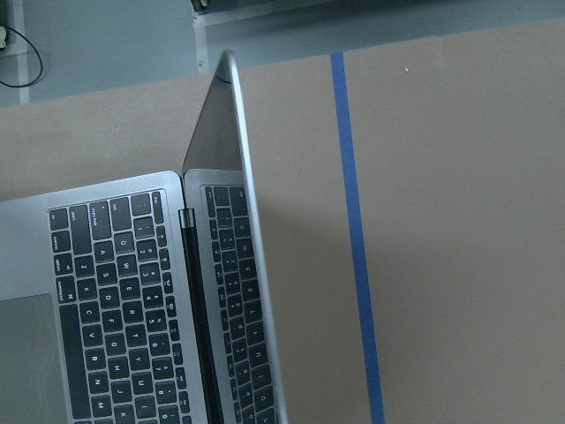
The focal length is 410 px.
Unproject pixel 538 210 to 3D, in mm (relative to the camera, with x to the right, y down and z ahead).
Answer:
(194, -2, 311)

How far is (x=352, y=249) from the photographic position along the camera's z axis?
1.073 ft

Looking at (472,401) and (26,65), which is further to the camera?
(26,65)

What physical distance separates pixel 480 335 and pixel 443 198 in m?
0.108

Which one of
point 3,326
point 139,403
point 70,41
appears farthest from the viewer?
point 70,41

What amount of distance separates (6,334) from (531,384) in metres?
0.430

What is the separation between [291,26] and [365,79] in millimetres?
1011

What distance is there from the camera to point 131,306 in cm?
34.1

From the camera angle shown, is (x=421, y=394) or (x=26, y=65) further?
(x=26, y=65)

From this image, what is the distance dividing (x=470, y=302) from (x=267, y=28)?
113.8cm

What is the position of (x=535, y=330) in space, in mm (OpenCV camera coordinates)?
(190, 88, 307)

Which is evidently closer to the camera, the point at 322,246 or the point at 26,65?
the point at 322,246

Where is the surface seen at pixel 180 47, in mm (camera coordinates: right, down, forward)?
(-317, -518, 1274)

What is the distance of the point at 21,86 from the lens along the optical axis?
135.9 cm

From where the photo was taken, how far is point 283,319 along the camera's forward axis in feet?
1.089

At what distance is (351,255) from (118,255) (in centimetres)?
19.4

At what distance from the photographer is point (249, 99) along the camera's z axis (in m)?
0.345

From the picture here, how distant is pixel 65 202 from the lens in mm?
355

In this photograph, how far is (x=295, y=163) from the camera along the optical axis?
1.105ft

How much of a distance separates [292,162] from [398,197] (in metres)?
0.090

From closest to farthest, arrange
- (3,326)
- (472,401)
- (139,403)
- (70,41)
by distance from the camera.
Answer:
(472,401)
(139,403)
(3,326)
(70,41)

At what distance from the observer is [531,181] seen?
0.312 meters

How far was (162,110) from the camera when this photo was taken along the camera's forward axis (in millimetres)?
355
